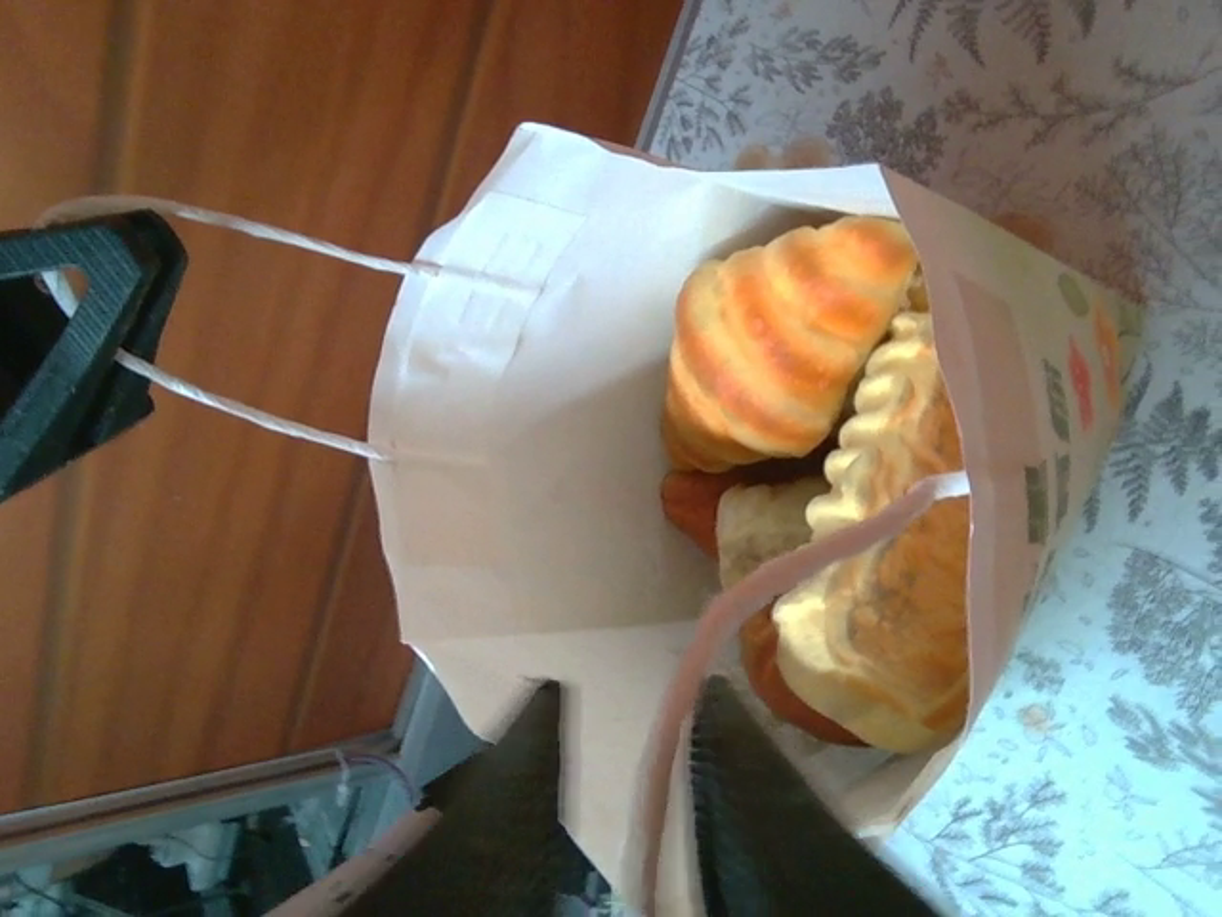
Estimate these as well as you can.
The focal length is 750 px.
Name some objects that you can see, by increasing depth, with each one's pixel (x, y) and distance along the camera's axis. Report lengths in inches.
1. golden brown pastry: [875, 644]; 8.3 in
2. golden brown pastry: [770, 344]; 10.0 in
3. golden brown pastry: [705, 509]; 12.9 in

